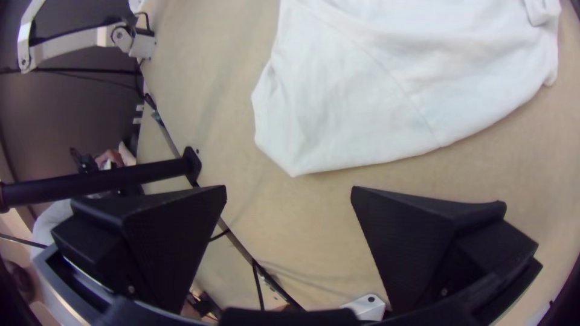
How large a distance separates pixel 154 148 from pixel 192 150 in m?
0.181

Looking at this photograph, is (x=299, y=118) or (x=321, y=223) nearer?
(x=299, y=118)

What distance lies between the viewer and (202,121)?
0.914 feet

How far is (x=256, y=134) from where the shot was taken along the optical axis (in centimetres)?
20.4

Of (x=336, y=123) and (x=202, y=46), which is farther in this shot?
(x=202, y=46)

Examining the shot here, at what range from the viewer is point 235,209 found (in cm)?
25.6

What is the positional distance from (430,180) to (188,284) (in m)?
0.177

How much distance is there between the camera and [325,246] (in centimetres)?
19.3

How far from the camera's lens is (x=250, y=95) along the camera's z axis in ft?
0.747

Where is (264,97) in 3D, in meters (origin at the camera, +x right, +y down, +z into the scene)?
(-0.025, -0.039, 0.196)

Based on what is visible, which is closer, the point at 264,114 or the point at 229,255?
the point at 264,114

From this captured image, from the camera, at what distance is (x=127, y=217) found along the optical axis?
40mm

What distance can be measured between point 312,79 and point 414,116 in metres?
0.088

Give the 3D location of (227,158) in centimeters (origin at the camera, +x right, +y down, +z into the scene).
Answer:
(-8.0, 2.6, 25.5)

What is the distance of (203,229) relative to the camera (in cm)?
7.9

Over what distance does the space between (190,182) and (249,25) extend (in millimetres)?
249

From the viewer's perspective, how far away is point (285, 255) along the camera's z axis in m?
0.221

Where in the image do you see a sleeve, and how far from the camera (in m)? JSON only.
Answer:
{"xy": [314, 120], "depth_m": 0.168}
